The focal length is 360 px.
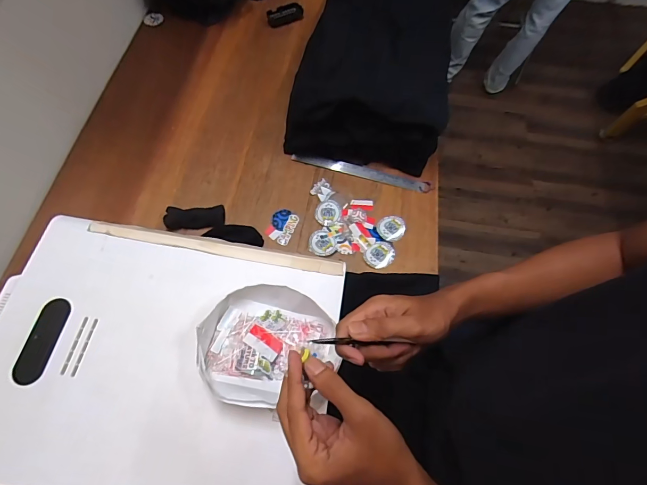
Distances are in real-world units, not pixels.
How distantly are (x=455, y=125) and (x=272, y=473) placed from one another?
6.298 feet

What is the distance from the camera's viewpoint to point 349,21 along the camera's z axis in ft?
3.549

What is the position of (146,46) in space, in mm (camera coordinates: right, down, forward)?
(-512, -567, 1038)

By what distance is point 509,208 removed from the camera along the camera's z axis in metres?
1.775

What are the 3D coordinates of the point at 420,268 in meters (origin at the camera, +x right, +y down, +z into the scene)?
(0.210, 0.056, 0.776)

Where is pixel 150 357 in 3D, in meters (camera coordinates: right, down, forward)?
(-0.254, 0.168, 0.527)

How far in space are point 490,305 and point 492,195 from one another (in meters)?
1.585

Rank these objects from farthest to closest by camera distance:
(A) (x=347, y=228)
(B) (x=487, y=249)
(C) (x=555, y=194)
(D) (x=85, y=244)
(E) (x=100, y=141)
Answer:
(C) (x=555, y=194), (B) (x=487, y=249), (E) (x=100, y=141), (A) (x=347, y=228), (D) (x=85, y=244)

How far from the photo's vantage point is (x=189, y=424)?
0.492 meters

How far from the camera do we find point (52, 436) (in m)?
0.472

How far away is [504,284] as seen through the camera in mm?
405

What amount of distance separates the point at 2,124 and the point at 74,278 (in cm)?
55.9

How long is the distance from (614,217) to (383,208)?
5.171 ft

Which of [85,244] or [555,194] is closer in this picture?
[85,244]

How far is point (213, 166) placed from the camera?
0.880 m

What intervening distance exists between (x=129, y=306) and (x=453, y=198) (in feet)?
5.130

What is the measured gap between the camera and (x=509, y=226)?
1.727 metres

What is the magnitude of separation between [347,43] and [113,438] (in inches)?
44.35

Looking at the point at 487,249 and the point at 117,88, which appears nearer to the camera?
the point at 117,88

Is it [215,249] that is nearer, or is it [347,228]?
[215,249]

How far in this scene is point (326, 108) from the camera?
2.449 feet

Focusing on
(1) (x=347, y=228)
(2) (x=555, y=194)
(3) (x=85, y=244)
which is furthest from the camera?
(2) (x=555, y=194)

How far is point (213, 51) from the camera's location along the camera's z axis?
1009 millimetres
